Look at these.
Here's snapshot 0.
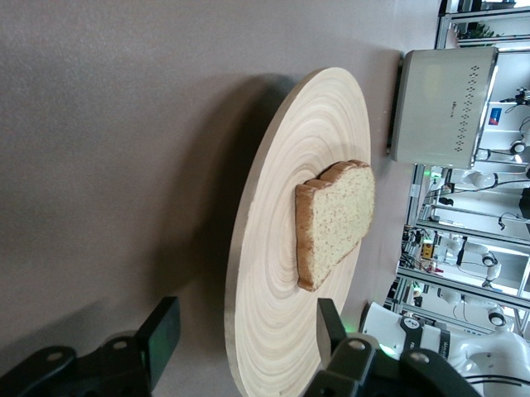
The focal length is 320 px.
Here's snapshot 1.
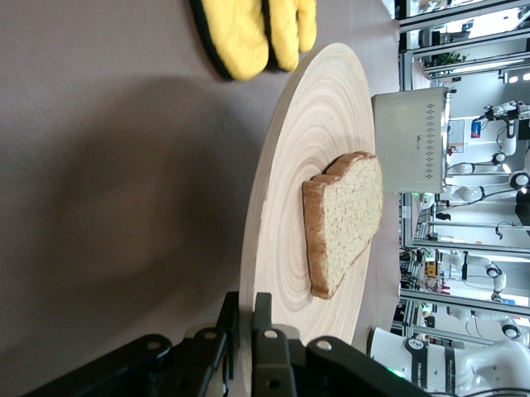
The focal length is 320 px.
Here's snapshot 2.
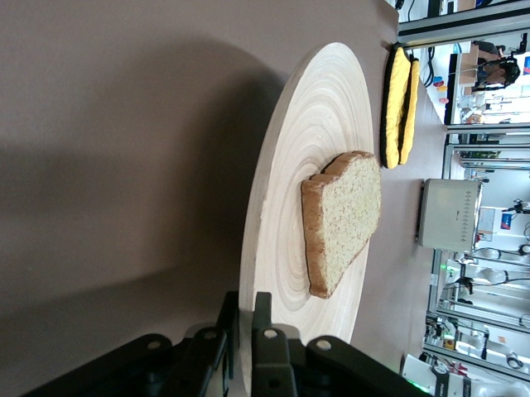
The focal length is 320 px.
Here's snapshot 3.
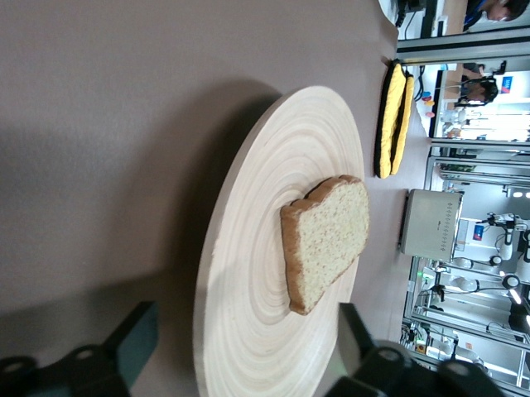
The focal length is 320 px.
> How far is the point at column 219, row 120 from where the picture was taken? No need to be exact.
9 in
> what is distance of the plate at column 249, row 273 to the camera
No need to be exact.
10 in
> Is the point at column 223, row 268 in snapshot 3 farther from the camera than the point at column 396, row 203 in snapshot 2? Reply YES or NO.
NO
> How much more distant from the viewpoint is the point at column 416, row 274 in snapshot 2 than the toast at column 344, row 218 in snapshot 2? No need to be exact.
37 in
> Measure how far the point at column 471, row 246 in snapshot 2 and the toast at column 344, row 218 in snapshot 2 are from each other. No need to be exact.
37 in
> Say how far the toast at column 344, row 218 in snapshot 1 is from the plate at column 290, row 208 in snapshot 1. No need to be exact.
3 in
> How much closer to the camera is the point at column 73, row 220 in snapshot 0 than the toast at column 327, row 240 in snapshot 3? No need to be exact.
8 in
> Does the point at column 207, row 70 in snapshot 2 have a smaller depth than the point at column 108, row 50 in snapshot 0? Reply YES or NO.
NO
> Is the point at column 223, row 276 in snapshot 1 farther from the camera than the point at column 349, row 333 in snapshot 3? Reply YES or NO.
YES
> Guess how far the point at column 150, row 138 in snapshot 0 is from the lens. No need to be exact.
6 in
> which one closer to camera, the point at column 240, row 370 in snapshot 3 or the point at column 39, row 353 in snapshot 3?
the point at column 39, row 353 in snapshot 3
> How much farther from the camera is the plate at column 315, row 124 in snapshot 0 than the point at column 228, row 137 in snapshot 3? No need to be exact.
2 in
